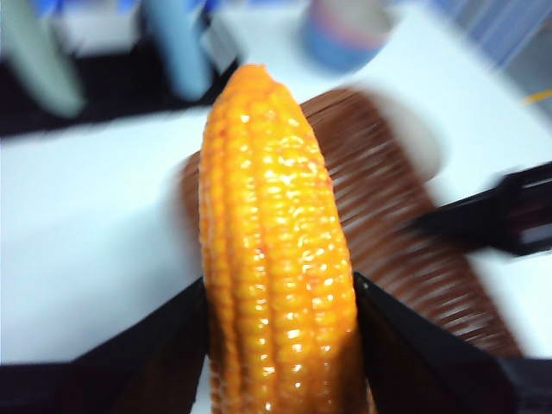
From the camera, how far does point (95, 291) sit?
0.36 m

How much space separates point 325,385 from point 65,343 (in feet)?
1.03

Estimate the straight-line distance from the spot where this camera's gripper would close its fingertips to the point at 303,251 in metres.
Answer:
0.04

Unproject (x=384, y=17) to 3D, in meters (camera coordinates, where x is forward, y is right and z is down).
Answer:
(0.637, 0.165, -0.308)

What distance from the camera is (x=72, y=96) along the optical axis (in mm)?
421

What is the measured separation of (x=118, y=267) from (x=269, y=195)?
327mm

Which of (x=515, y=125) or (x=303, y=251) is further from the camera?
(x=515, y=125)

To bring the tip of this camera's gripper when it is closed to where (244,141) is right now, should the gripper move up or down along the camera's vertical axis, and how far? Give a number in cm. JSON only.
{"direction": "up", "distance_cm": 4.5}

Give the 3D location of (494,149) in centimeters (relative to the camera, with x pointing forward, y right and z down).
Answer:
(72.1, 38.8, -10.6)

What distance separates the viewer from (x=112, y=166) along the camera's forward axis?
1.470ft

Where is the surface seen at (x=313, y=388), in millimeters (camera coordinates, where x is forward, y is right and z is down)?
(97, 8, 45)

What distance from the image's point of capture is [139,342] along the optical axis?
0.09 m

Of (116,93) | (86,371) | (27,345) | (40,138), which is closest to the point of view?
(86,371)

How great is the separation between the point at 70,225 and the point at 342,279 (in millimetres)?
367

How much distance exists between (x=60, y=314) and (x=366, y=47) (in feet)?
1.83

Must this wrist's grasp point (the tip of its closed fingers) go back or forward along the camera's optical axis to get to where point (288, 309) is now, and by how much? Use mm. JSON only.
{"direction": "back", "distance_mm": 34}

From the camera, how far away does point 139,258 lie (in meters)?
0.40

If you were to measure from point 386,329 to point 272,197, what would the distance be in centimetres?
4.4

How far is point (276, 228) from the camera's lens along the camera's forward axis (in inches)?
4.01

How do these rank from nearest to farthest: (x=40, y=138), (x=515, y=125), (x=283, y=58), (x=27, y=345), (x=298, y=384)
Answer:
(x=298, y=384) → (x=27, y=345) → (x=40, y=138) → (x=283, y=58) → (x=515, y=125)

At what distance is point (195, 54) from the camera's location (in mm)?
435

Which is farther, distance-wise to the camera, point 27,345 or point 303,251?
point 27,345

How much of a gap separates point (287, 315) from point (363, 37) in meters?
0.60

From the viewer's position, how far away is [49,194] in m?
0.41

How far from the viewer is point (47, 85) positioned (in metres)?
0.39

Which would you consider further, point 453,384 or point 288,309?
point 288,309

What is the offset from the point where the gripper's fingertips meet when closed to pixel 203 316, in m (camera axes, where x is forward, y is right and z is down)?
(-0.019, -0.023, 0.005)
